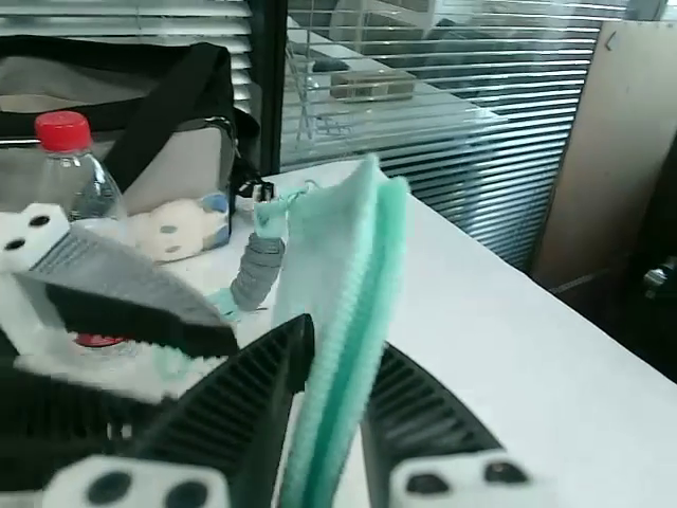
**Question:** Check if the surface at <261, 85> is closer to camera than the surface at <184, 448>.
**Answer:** No

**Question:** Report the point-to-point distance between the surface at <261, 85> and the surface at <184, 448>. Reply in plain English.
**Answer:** Close to 28.4 inches.

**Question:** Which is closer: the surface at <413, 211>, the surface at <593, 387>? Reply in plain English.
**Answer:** The surface at <593, 387> sits closer.

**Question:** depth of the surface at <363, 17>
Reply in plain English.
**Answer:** That's 32.1 inches.

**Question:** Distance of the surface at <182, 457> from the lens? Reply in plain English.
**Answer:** Depth: 3.1 inches.

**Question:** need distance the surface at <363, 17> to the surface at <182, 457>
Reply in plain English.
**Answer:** Estimated: 33.8 inches.

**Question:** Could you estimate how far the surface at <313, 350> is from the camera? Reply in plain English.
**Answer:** It's roughly 4.9 inches from the lens.

